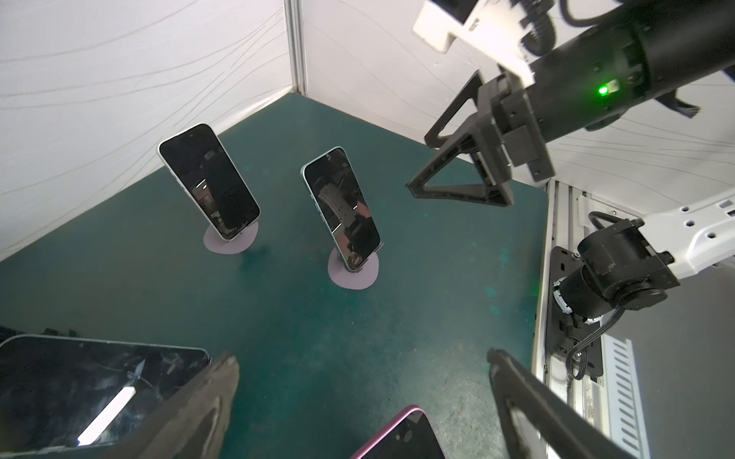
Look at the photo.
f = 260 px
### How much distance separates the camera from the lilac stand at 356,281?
405 millimetres

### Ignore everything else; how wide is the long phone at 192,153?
69 millimetres

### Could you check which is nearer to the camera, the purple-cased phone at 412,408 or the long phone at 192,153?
the purple-cased phone

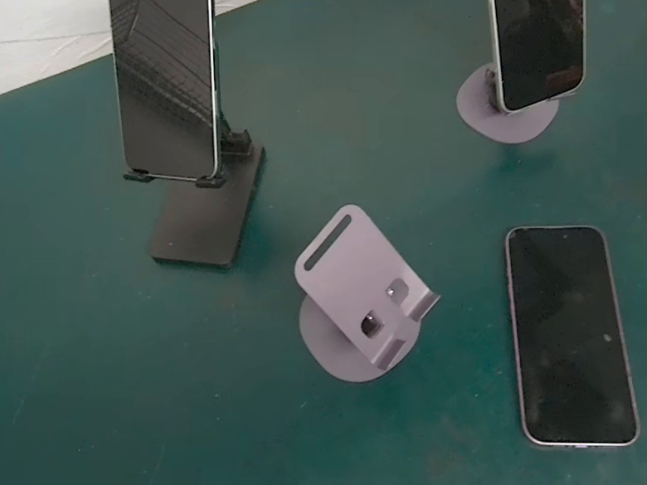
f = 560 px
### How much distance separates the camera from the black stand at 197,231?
444 millimetres

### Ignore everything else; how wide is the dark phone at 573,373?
72 millimetres

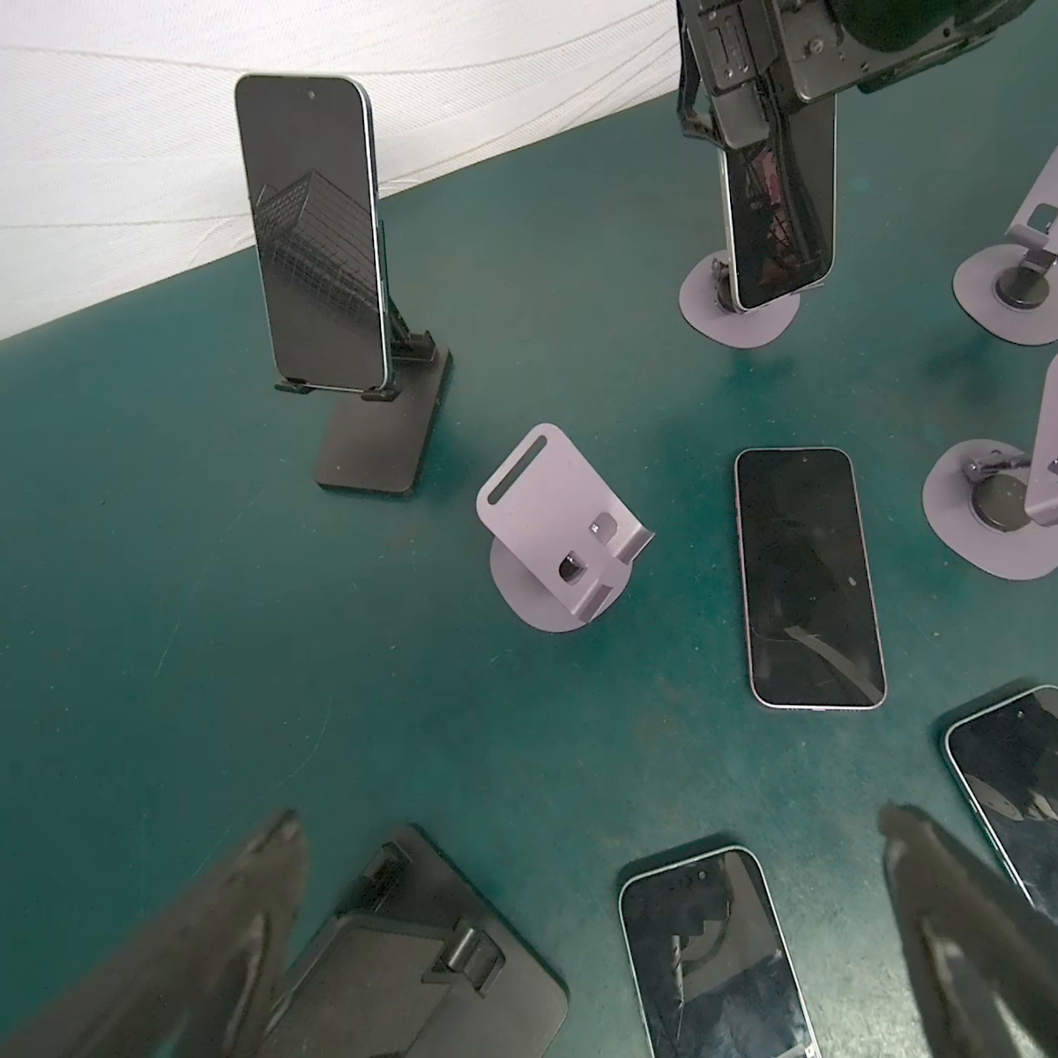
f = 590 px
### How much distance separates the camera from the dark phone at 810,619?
334 millimetres

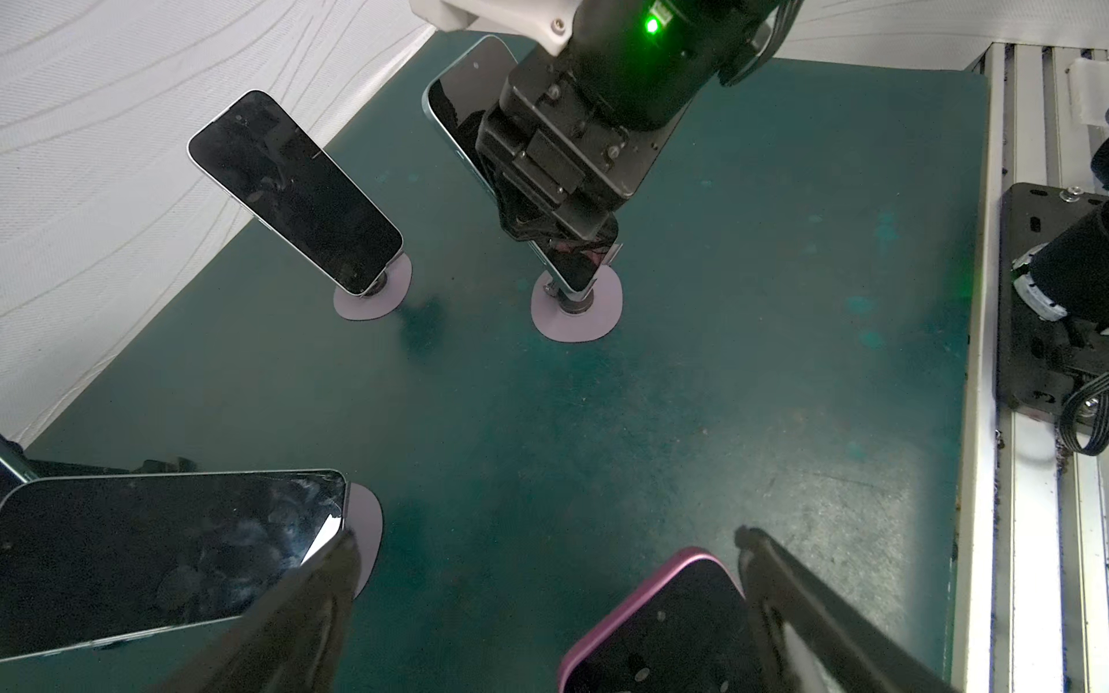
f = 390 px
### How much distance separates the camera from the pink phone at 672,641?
132 millimetres

